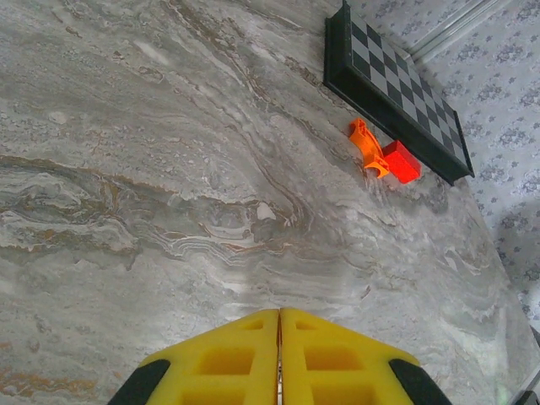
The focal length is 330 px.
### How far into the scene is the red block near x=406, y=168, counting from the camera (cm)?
49.0cm, roughly.

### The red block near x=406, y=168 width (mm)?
It's about 38mm across.

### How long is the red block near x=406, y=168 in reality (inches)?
I'd guess 2.5in.

